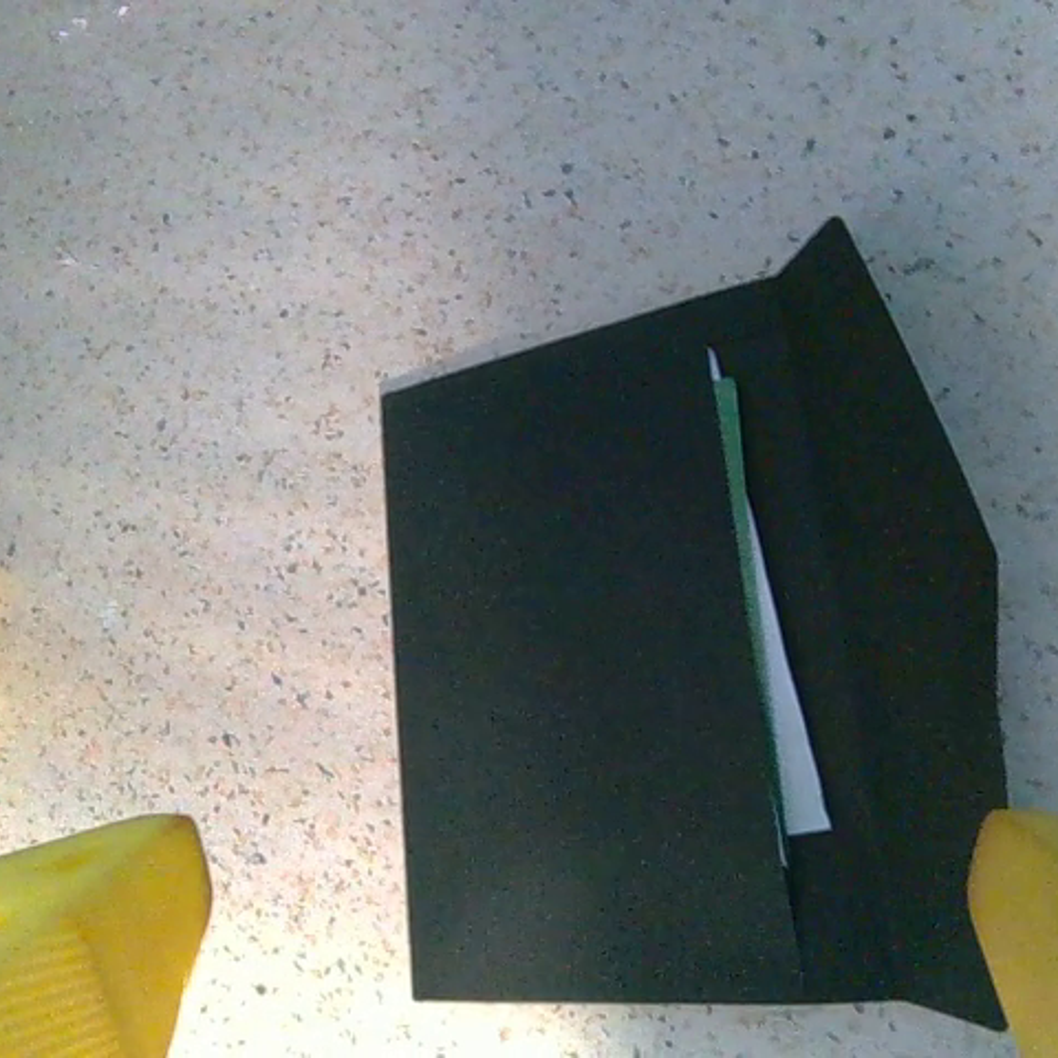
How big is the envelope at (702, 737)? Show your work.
Physical span ≈ 17.6 cm
Edges: (679, 302), (716, 1002)
Apparent span = √((716 - 679)² + (1002 - 302)²) = 701 px
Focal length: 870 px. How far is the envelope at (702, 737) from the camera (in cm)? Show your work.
Distance = focal length · physical span / apparent span = 870 · 17.6 / 701 = 21.8 cm
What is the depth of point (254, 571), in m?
0.28
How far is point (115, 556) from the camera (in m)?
0.31
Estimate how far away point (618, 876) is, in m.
0.21
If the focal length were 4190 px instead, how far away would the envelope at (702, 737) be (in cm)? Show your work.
Distance = focal length · physical span / apparent span = 4190 · 17.6 / 701 = 105.2 cm
